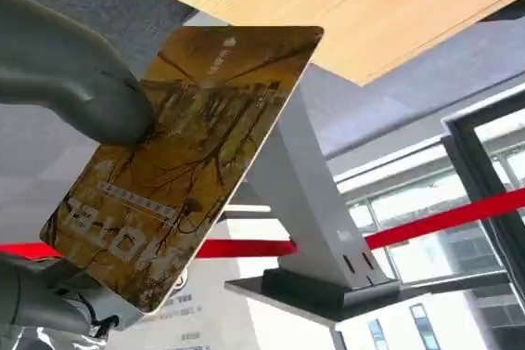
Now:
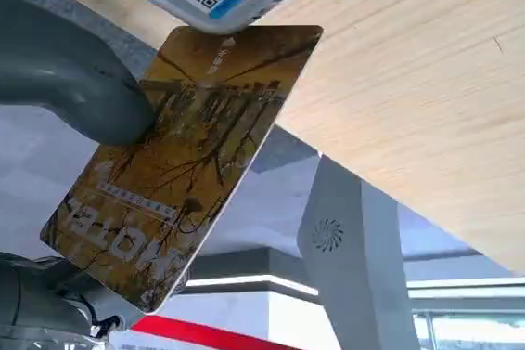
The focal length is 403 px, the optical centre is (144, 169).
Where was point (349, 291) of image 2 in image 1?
[280, 179]
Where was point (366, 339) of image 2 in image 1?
[303, 213]
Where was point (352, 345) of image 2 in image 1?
[293, 223]
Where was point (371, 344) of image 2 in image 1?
[308, 217]
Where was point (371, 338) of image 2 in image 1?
[307, 211]
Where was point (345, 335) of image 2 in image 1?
[286, 217]
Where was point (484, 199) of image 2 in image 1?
[294, 2]
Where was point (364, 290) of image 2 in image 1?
[292, 173]
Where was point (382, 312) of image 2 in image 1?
[311, 188]
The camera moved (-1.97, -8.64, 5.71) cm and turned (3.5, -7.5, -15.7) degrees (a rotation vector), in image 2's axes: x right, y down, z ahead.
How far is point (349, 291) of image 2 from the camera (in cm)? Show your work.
Same point in image 1: (280, 179)
Lens distortion: small
Corrected for the turn = (280, 179) rotated by (-3.5, 7.5, 15.7) degrees = (330, 251)
Parallax in y = 251 - 291 = -40 px
Pixels from centre = 251 - 169 = 82 px
Depth = (focal length * move down - pixels from centre * move ahead) / parallax = (403 * (-8.64) - 82 * 5.71) / (-40) = (-3481.92 - 468.22) / (-40) = -3950.14 / (-40) = 98.8 cm
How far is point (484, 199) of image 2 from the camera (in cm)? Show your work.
Same point in image 1: (294, 2)
Lens distortion: small
Corrected for the turn = (294, 2) rotated by (-3.5, 7.5, 15.7) degrees = (392, 76)
Parallax in y = 76 - 199 = -123 px
Pixels from centre = 76 - 169 = -93 px
Depth = (focal length * move down - pixels from centre * move ahead) / parallax = (403 * (-8.64) - (-93) * 5.71) / (-123) = (-3481.92 - (-531.03)) / (-123) = -2950.89 / (-123) = 24.0 cm
